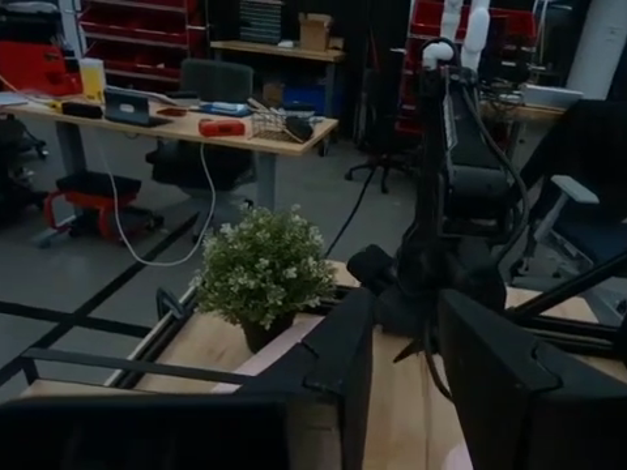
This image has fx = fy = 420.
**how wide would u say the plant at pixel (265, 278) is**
Around 17.8 centimetres across.

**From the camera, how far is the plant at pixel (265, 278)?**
About 54.2 centimetres.

